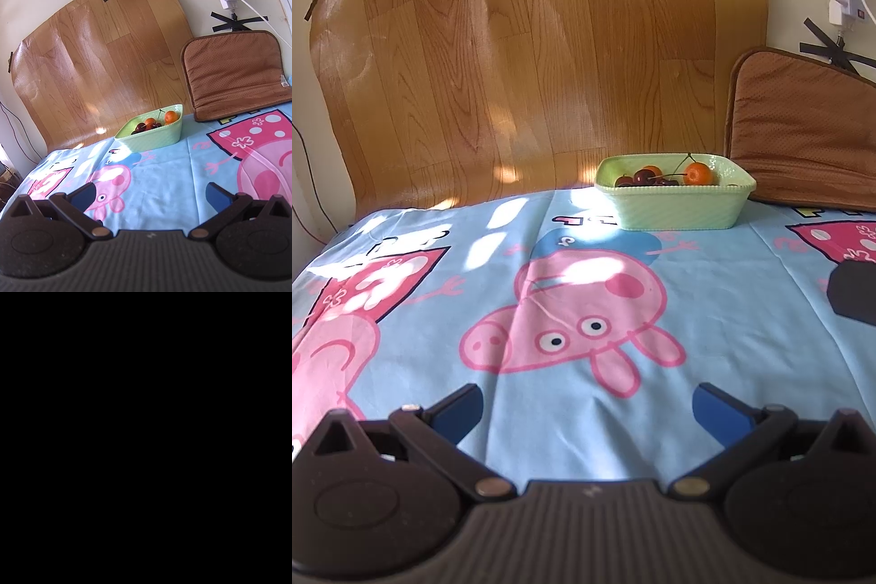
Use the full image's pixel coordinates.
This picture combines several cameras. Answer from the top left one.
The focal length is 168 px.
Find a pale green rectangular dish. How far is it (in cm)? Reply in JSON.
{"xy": [154, 139], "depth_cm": 37.9}
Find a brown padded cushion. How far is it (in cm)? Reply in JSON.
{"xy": [239, 74], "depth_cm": 46.4}
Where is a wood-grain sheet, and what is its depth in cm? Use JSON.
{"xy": [100, 74], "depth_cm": 52.7}
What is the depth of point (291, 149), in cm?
20.8
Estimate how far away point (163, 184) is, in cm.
27.7
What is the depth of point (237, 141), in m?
0.293
